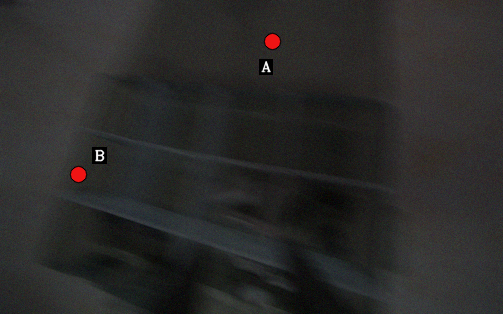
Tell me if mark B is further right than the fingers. no
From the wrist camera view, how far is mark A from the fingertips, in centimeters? about 22.8 cm
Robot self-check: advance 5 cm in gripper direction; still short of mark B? yes
